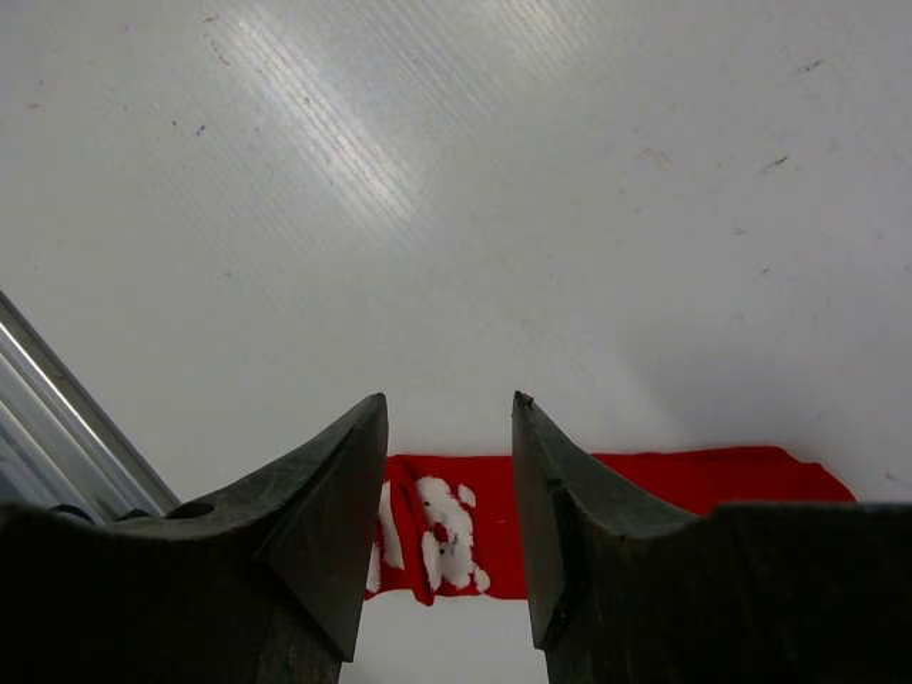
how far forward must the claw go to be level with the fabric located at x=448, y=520 3.3 centimetres
